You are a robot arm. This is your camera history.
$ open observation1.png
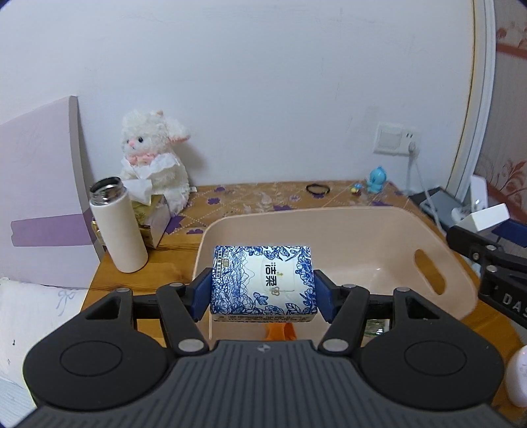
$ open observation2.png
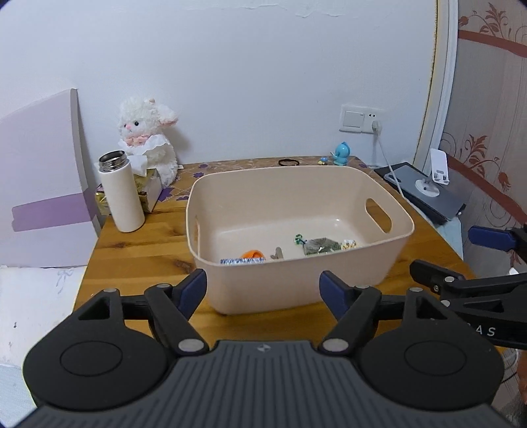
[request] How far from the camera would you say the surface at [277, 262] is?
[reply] 9.3 inches
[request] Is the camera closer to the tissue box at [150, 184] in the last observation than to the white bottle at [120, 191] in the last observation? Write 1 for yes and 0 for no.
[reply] 0
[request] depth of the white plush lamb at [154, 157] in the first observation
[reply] 17.5 inches
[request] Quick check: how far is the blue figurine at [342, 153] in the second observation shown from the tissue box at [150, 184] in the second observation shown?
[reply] 20.7 inches
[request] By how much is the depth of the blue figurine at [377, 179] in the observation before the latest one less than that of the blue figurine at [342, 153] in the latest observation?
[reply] 3.9 inches
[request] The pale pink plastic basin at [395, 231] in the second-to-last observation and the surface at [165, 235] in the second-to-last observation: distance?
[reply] 15.8 inches
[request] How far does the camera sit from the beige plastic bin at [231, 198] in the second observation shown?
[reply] 16.2 inches
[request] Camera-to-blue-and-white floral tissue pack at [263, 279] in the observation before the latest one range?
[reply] 5.2 inches
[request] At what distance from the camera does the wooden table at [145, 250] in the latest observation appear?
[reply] 15.5 inches
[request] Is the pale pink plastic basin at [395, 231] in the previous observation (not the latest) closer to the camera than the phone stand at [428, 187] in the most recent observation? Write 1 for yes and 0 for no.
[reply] 1
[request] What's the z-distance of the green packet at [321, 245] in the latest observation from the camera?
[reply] 15.4 inches
